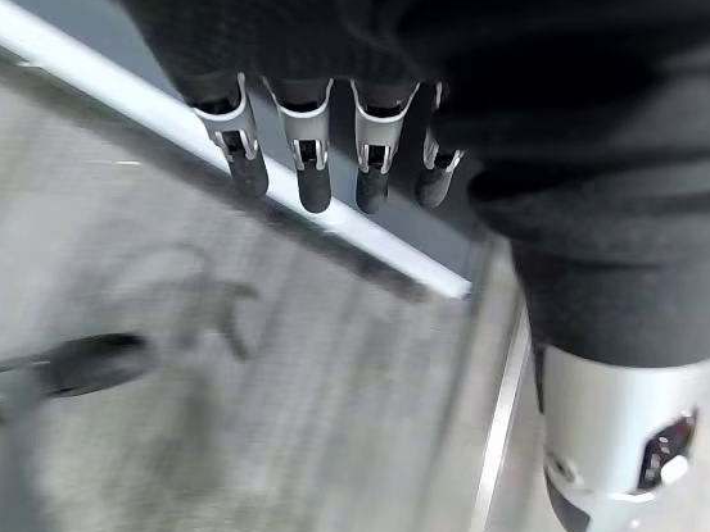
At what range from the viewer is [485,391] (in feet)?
2.746

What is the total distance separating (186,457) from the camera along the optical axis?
0.547 metres

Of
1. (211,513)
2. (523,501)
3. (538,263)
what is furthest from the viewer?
(523,501)

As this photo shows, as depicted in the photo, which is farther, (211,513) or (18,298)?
(211,513)

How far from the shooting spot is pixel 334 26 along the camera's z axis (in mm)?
67

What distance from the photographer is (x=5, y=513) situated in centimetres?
21.4

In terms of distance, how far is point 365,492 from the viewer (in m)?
0.672

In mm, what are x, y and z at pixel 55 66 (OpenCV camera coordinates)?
(-321, -215, 443)

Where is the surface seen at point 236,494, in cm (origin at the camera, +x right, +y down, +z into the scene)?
(-17.2, 33.4, 57.5)

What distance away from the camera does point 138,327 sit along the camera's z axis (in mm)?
528

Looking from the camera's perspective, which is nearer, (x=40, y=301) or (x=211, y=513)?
(x=40, y=301)

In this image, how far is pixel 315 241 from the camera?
65.8 centimetres

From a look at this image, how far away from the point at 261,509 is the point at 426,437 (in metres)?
0.321

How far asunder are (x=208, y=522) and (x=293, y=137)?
60.5 cm

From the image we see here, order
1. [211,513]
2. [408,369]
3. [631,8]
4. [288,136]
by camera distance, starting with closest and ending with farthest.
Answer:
[631,8], [288,136], [211,513], [408,369]

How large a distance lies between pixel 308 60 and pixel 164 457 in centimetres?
60.0

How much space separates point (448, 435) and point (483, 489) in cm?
15.0

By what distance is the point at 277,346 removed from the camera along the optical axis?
0.615m

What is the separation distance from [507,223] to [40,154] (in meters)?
0.595

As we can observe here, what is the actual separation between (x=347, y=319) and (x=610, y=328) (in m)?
0.619

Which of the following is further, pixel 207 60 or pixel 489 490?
pixel 489 490

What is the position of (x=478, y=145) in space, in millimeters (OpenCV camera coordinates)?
(20, -19, 65)

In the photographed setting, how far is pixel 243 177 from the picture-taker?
158mm
